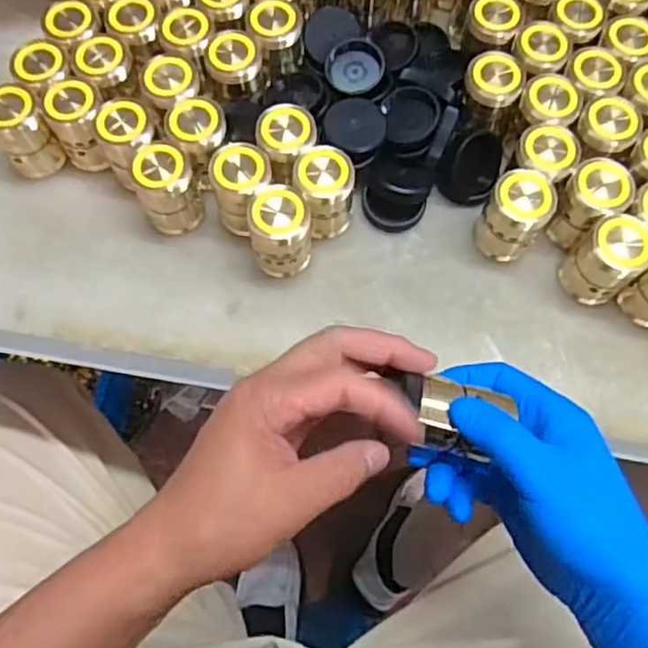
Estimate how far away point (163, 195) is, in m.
0.42
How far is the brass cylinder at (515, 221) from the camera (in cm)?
42.9
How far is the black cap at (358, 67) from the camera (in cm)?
48.5
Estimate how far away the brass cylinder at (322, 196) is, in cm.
43.6
